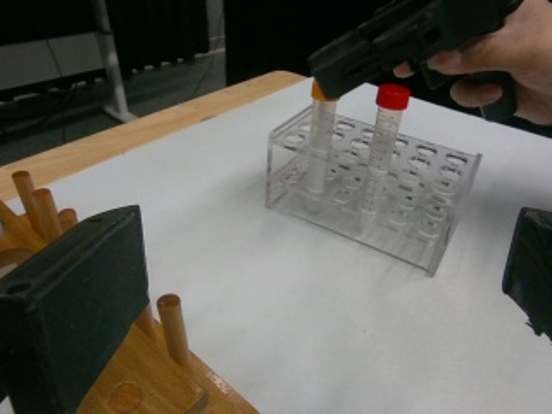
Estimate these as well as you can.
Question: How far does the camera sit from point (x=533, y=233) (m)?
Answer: around 0.076 meters

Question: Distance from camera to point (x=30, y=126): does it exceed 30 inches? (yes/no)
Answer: yes

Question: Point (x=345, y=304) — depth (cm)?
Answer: around 26.1 centimeters

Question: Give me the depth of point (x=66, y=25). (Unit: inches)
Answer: around 73.3 inches

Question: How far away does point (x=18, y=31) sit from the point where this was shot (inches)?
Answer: around 67.9 inches

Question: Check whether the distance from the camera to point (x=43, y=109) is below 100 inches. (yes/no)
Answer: yes

